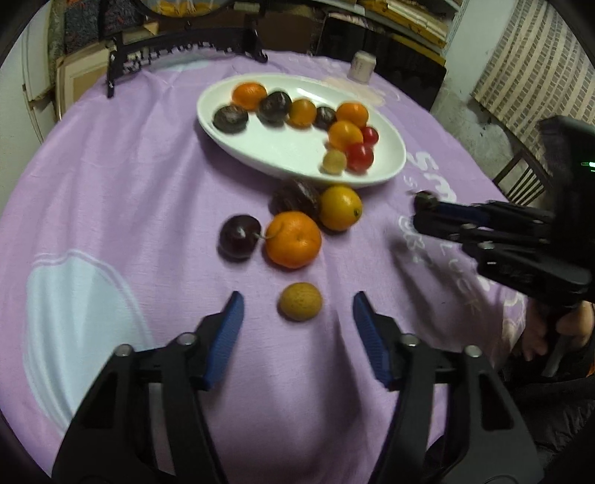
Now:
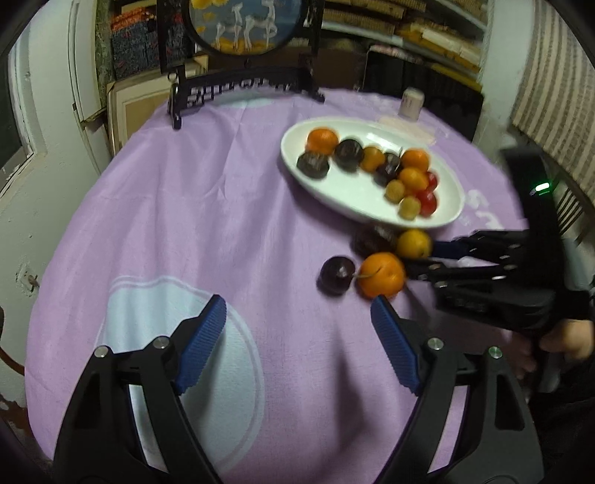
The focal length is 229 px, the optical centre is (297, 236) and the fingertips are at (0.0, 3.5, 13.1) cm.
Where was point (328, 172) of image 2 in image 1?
[247, 127]
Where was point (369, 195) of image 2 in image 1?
[293, 150]
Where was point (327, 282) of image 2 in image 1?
[225, 245]
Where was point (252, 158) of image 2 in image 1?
[173, 118]
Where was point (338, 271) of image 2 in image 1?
[236, 231]
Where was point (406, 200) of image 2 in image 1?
[330, 152]
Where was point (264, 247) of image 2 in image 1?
[161, 208]
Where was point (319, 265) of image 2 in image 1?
[219, 226]
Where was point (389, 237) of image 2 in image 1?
[311, 195]
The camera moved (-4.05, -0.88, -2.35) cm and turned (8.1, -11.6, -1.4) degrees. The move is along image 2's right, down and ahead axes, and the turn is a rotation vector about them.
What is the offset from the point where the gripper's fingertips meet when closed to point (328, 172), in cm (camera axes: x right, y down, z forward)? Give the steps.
In image 1: (247, 127)
Lens distortion: too large to triangulate
Estimated depth ≈ 28.0 cm
Right of the camera ≈ 3.9 cm
Down from the camera ≈ -8.0 cm
From the fingertips = (right, down, depth) - fingertips = (3.9, -8.0, 28.0) - (0.0, 3.5, 13.1) = (3.9, -11.5, 14.9) cm
Between the fingers? no
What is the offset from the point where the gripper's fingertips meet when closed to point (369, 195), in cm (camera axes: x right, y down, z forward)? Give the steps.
In image 1: (293, 150)
Lens distortion: too large to triangulate
Estimated depth ≈ 26.1 cm
Right of the camera ≈ 8.6 cm
Down from the camera ≈ -4.9 cm
From the fingertips = (right, down, depth) - fingertips = (8.6, -4.9, 26.1) - (0.0, 3.5, 13.1) = (8.6, -8.4, 13.0) cm
Between the fingers? no
